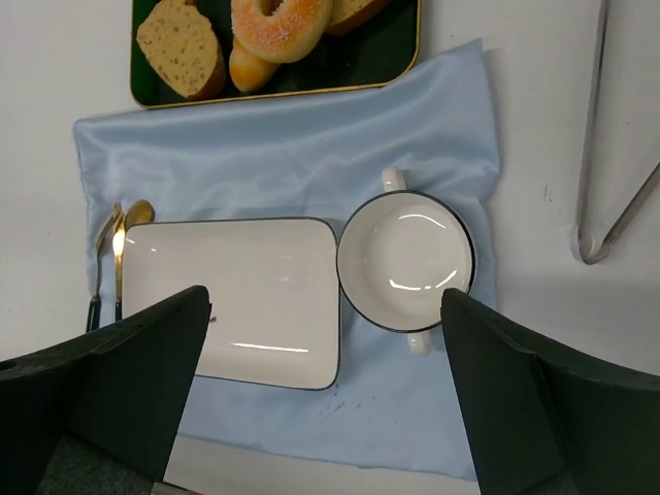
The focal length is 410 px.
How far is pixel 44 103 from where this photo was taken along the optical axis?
0.515 meters

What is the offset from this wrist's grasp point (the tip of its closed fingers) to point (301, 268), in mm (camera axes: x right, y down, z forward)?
(-28, 3, 217)

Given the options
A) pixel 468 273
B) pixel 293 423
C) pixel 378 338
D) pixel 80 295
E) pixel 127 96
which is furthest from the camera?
pixel 80 295

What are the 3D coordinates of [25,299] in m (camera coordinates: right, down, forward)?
(-0.420, 0.074, 0.535)

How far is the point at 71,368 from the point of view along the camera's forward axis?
0.076 metres

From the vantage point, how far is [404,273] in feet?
1.092

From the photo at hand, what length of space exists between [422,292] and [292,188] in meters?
0.156

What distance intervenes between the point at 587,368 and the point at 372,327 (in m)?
0.285

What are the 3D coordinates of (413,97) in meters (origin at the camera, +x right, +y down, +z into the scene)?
(0.060, -0.120, 0.328)

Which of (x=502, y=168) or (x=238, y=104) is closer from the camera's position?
(x=502, y=168)

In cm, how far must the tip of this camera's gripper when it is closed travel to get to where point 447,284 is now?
18.7

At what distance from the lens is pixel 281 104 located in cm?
36.8

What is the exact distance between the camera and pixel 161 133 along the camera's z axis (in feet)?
1.404

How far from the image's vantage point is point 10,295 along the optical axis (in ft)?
1.788

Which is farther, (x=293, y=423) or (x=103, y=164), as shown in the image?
(x=103, y=164)

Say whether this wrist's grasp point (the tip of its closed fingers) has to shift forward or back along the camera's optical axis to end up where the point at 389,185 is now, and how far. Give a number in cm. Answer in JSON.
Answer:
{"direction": "forward", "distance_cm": 16.3}

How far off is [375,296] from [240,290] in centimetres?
14.3

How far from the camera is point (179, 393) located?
125 mm

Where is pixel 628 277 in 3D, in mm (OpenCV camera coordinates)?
(215, 25, 297)

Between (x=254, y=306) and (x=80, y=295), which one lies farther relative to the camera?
(x=80, y=295)

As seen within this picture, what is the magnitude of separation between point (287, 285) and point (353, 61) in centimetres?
21.1

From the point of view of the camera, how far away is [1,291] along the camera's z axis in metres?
0.552

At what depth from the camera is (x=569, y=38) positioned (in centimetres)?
30.8

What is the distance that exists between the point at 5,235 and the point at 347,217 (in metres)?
0.498

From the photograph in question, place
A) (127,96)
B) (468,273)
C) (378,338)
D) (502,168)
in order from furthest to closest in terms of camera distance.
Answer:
(127,96), (378,338), (502,168), (468,273)

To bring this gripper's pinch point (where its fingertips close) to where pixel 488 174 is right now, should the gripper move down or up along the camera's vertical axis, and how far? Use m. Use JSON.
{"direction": "up", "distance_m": 0.074}

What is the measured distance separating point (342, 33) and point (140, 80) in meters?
0.231
